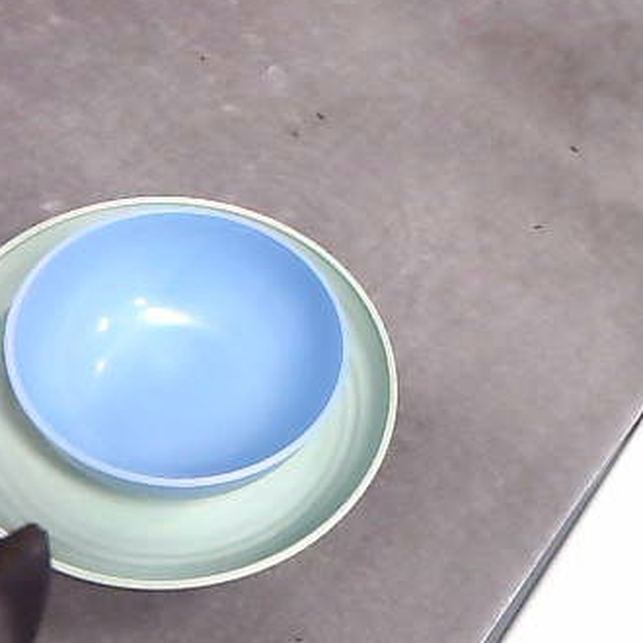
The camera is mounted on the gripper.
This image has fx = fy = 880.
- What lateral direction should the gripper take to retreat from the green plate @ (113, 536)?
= right
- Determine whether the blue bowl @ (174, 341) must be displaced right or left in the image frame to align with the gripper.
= right
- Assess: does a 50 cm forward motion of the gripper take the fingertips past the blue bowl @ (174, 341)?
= Yes
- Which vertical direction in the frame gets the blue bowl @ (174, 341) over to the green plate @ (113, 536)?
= down
